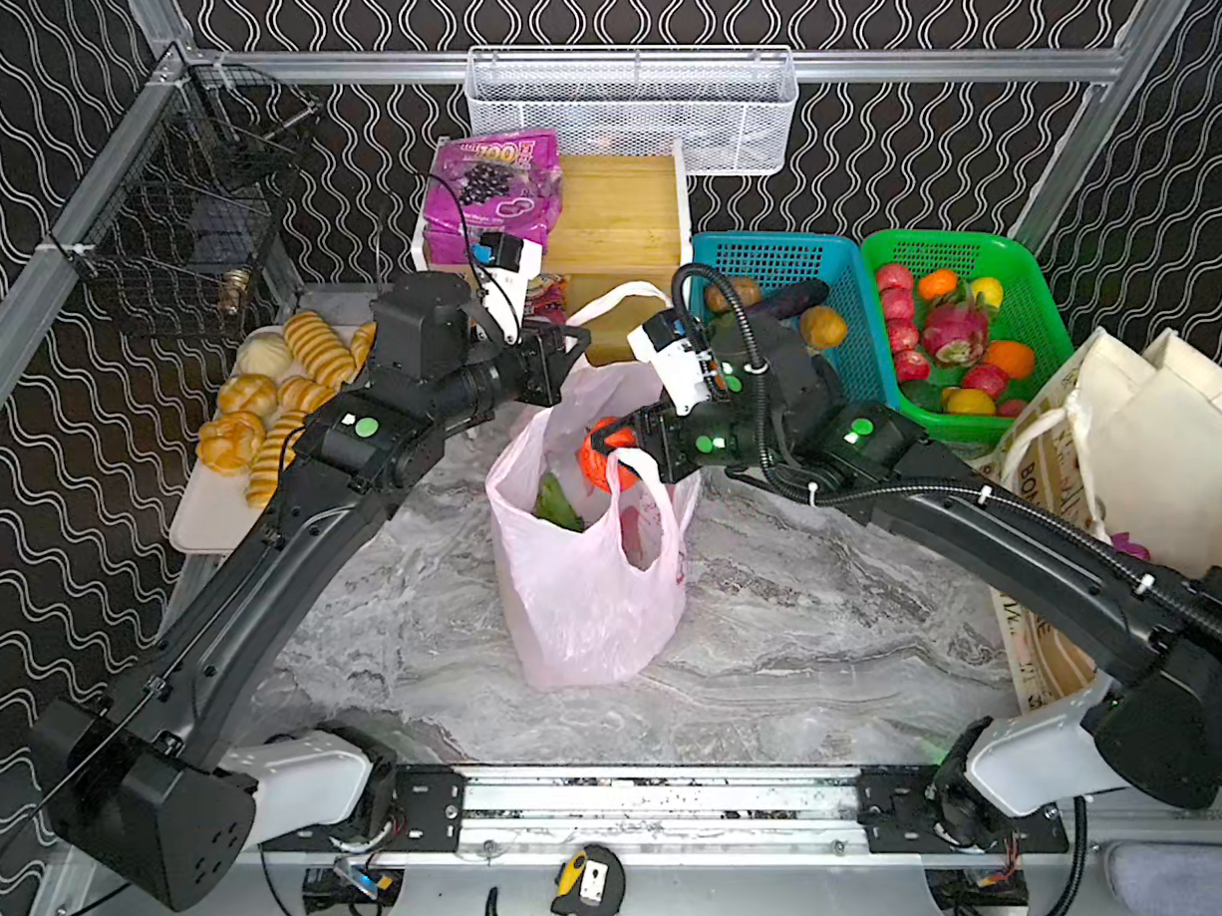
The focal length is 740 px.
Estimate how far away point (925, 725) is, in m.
0.817
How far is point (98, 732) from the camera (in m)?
0.392
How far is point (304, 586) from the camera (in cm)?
46.6
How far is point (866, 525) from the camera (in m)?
0.551
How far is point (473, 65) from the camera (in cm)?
92.1
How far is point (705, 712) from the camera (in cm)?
82.7
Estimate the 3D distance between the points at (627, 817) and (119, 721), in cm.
54.0
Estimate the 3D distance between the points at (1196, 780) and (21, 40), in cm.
108.4
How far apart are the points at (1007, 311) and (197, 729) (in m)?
1.168
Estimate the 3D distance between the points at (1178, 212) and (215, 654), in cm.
104.9
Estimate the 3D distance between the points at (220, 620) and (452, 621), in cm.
48.1
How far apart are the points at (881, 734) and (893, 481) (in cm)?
45.2
